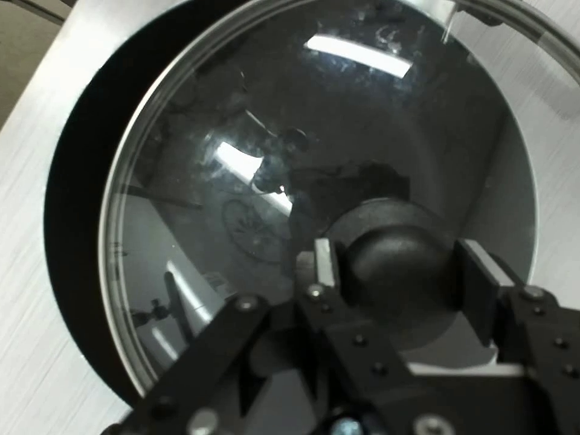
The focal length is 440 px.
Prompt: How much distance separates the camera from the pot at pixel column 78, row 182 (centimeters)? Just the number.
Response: 21.9

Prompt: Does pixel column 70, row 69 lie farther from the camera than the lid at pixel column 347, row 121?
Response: Yes

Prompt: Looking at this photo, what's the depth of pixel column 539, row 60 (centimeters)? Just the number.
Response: 31.7

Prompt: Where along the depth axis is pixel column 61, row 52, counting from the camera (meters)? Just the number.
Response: 0.309

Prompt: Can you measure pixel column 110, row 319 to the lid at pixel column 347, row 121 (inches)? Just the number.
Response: 5.8

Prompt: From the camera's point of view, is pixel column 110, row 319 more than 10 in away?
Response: No

